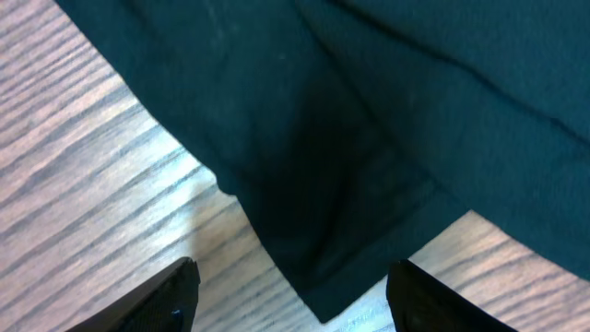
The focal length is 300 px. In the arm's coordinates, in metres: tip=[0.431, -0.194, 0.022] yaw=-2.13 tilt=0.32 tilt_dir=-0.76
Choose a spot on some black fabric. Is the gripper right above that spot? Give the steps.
Black fabric: pixel (380, 114)
Spot straight below the gripper: (288, 244)
Offset right in the image ≈ 0.035 m
Offset up in the image ≈ 0.051 m
Image right, in the arm's axes = (cos(yaw), sin(yaw)) = (cos(-2.13), sin(-2.13)) = (-0.531, -0.848)
Image up, in the arm's axes = (-sin(yaw), cos(yaw)) = (0.848, -0.531)
Move = offset right · image right + offset up · image up = 0.035 · (-0.531, -0.848) + 0.051 · (0.848, -0.531) = (0.025, -0.057) m
Goal = tip + move = (0.431, -0.194) + (0.025, -0.057) = (0.456, -0.251) m
Length of the move = √(0.025² + (-0.057)²) = 0.062 m
Lined up (within 0.02 m)? 0.062 ≥ 0.02, so no
